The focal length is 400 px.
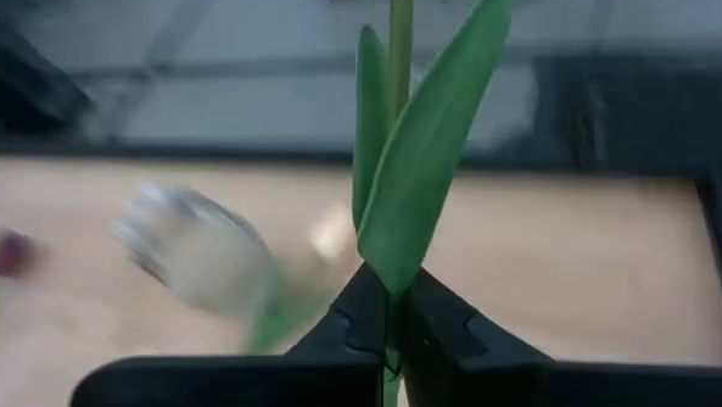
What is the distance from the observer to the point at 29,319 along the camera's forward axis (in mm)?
376

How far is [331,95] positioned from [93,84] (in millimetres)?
1457

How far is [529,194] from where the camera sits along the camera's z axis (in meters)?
0.330

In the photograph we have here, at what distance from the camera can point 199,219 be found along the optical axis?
24.9 centimetres

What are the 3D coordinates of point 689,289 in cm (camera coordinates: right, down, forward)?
(22.6, 5.9, 27.0)

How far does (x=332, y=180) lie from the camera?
0.381m

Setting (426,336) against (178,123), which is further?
(178,123)

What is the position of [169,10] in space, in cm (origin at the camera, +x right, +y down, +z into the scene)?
(-116.1, -117.0, 236.1)

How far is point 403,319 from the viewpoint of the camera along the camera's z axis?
8.7 centimetres

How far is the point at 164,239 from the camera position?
23.8 cm

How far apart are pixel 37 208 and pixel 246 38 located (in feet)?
5.871

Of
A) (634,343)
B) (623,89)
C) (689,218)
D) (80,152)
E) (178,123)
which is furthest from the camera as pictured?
(178,123)

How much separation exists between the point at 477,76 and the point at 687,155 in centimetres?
31.9

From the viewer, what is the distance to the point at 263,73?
6.014 feet

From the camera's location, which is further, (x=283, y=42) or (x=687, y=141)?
(x=283, y=42)

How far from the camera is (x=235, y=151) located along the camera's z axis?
41.2 centimetres

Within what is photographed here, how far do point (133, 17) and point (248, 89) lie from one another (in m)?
1.284
